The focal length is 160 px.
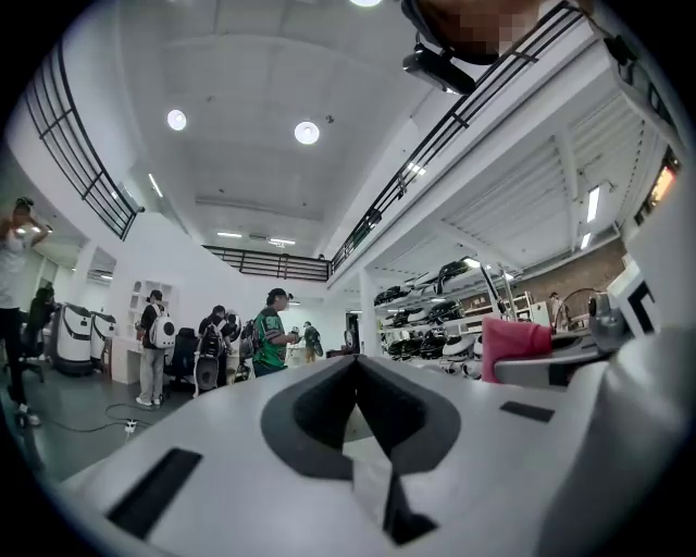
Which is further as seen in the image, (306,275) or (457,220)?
(306,275)

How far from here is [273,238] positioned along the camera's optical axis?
5.602 meters

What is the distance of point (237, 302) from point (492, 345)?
378.2 cm

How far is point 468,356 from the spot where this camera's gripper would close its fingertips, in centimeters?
178.8

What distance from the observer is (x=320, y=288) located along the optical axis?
5.070 meters

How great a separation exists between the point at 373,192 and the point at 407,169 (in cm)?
188.0

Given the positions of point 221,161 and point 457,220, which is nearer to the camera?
point 457,220

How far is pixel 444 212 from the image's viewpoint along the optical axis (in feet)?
5.958

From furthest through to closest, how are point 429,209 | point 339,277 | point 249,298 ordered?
1. point 339,277
2. point 249,298
3. point 429,209

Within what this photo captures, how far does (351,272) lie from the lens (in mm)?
3728

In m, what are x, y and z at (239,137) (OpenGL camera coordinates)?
(-2.737, 3.262, -2.817)

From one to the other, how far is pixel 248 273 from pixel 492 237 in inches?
234.98

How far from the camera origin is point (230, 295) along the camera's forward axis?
2.881 metres

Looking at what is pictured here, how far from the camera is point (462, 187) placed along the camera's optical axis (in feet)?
4.603

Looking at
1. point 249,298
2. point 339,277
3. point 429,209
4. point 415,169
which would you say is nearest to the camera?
point 429,209

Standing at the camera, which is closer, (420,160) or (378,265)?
(420,160)

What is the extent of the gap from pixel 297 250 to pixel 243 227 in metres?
2.142

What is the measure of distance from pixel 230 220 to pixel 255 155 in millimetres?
2587

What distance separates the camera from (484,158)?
1125 millimetres

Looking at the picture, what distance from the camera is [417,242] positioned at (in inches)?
98.81

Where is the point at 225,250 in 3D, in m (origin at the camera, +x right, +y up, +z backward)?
(-3.844, 0.665, -4.213)

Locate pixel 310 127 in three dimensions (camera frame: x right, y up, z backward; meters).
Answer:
(-0.880, 2.971, -2.668)

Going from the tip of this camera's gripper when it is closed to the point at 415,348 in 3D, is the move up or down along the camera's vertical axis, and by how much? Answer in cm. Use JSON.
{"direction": "down", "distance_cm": 98.2}

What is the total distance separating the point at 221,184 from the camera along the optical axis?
3.937m

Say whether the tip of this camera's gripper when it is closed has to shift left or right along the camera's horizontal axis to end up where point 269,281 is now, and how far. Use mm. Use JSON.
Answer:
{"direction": "left", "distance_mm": 2474}

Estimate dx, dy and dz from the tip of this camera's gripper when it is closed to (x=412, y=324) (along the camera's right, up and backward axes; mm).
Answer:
(774, -634, -1946)

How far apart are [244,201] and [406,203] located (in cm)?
548.7
